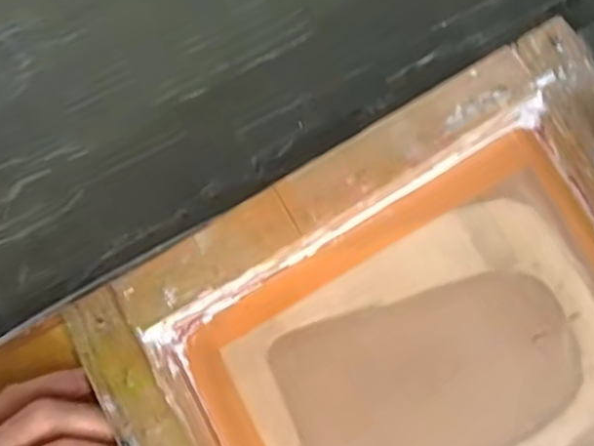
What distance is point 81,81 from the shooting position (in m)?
0.433

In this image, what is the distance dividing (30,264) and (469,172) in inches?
10.09

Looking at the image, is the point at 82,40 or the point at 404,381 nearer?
the point at 404,381

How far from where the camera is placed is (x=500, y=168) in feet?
1.082

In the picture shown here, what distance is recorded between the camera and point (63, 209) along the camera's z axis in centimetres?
42.2

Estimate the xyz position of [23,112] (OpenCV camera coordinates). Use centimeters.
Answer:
(-16.2, -6.6, 43.5)

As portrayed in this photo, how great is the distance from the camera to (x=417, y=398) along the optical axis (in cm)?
32.3

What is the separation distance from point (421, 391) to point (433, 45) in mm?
207

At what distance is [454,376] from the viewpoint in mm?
321

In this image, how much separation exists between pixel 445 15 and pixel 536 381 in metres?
0.225

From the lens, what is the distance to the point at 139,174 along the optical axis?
420 mm

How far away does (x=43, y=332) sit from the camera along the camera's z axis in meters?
0.365

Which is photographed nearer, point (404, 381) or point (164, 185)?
point (404, 381)

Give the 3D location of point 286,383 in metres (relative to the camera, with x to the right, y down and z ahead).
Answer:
(-0.004, 0.077, 0.335)

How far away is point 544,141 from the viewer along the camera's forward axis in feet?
1.078

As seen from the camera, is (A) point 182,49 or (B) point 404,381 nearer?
(B) point 404,381

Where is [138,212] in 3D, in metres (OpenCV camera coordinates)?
(-0.091, -0.006, 0.415)

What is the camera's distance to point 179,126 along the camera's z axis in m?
0.421

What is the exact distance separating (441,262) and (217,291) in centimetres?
10.8

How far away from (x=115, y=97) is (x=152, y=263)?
5.74 inches

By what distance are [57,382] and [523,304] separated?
224mm
